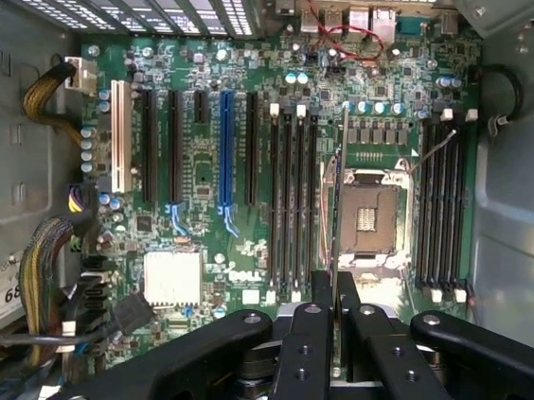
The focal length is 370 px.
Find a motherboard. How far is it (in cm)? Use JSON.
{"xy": [215, 144], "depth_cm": 30.2}
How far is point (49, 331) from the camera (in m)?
0.231
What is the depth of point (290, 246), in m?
0.308
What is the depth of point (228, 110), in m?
0.290
